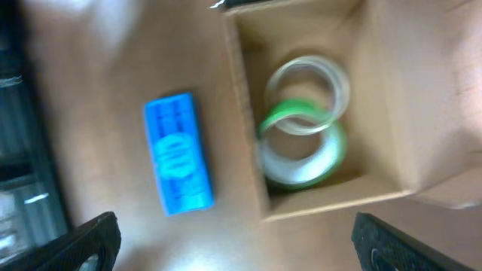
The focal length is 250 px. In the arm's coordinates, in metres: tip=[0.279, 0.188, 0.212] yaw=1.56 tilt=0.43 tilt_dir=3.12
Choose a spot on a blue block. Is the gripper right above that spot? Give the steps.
Blue block: at (169, 114)
Going straight down, the gripper lands at: (238, 161)
Offset right in the image ~ -0.084 m
Offset up in the image ~ 0.060 m
Image right, in the arm's axes = (cos(yaw), sin(yaw)) = (cos(1.56), sin(1.56)) = (0.011, 1.000)
Image up, in the arm's axes = (-sin(yaw), cos(yaw)) = (-1.000, 0.011)
Move = offset right * image right + offset up * image up = -0.084 * (0.011, 1.000) + 0.060 * (-1.000, 0.011) = (-0.061, -0.083) m
Target = tip + move = (0.279, 0.188) + (-0.061, -0.083) = (0.218, 0.105) m
Distance to move = sqrt((-0.061)**2 + (-0.083)**2) = 0.103 m
Lined up (within 0.02 m)? 0.103 >= 0.02, so no
